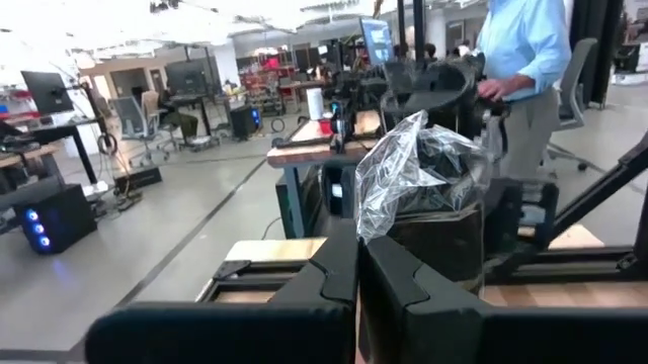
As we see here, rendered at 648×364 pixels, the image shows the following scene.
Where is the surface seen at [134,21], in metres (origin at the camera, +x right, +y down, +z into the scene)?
(-2.602, -2.211, 4.395)

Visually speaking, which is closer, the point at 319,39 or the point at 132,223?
the point at 132,223

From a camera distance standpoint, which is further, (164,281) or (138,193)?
(138,193)

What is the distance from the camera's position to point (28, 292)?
7.647 feet

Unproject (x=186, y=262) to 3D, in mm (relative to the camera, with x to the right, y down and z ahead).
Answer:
(-1045, 584, 2448)

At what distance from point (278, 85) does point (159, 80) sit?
1.78 m

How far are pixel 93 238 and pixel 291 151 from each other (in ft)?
8.36

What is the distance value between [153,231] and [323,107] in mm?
2009

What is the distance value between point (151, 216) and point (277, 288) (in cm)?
322.7

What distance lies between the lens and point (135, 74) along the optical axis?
473.2 centimetres

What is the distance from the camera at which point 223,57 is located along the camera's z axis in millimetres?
4977

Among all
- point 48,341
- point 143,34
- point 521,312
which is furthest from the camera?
point 143,34

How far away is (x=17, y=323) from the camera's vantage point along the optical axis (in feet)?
6.64

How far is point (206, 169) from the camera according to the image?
4.60 metres

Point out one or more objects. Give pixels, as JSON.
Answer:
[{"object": "light blue shirt", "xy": [520, 46]}]

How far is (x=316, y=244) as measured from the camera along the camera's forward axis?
2.395 ft

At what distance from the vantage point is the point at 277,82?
202.72 inches

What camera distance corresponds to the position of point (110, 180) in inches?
154.49
